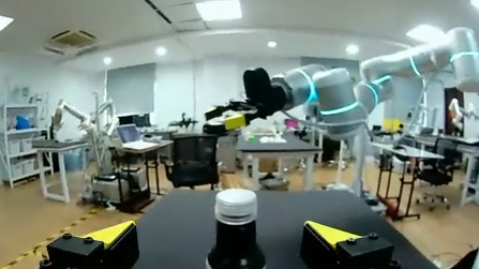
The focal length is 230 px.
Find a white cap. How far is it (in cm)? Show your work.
Position in the image: (235, 205)
Edge pixels: (215, 206), (256, 206)
Span in the image = 256 − 215 = 41 px
True span ≈ 3.7 cm
Distance = focal length × true span / span in the image = 230 × 3.7 / 41 = 20.8 cm
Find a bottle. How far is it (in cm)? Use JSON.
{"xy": [235, 264], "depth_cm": 18.6}
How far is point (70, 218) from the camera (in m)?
1.900
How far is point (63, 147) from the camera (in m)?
2.268
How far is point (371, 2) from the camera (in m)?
1.732
